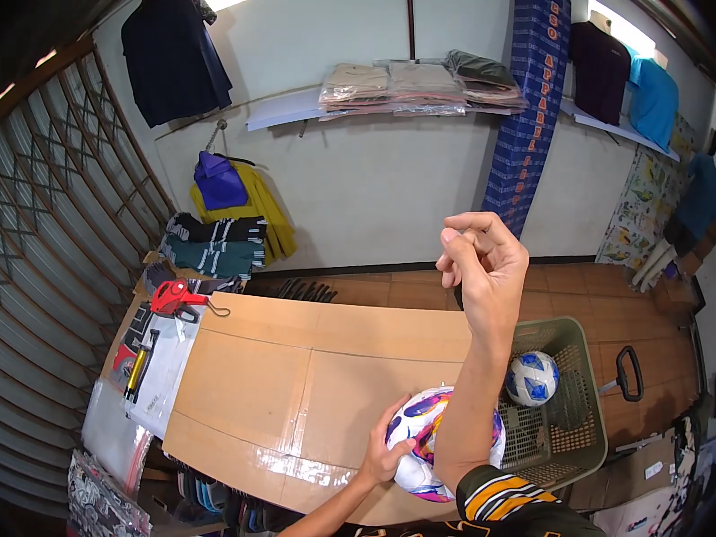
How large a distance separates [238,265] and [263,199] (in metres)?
0.552

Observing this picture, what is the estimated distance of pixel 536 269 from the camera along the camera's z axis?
175.9 centimetres

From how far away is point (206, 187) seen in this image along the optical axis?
1226mm

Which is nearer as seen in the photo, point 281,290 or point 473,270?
point 473,270

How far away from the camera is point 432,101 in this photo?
2.953 feet

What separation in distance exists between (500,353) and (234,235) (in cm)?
103.4

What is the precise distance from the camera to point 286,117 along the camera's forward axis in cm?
103.4

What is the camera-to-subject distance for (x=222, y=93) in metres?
0.919

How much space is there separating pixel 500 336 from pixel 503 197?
3.941ft

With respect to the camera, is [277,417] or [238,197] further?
[238,197]

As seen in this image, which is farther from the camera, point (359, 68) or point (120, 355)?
point (359, 68)

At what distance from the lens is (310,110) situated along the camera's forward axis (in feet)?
3.339

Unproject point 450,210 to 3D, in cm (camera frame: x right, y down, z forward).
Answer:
(57.0, -36.2, 161.1)

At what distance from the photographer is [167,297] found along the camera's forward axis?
2.324 ft

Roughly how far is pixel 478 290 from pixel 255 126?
3.905ft

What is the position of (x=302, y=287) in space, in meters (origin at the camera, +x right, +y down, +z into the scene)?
(-0.222, 0.077, 1.084)

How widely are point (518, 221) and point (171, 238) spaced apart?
5.938 ft

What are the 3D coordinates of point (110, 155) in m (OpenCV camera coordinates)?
(-1.615, -0.756, 1.128)

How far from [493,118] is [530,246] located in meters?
0.879

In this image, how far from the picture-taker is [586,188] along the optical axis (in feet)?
4.085

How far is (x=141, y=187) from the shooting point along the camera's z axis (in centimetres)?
144.0

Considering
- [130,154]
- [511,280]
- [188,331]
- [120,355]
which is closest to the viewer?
[511,280]

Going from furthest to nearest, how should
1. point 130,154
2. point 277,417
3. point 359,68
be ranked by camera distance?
point 130,154 > point 359,68 > point 277,417
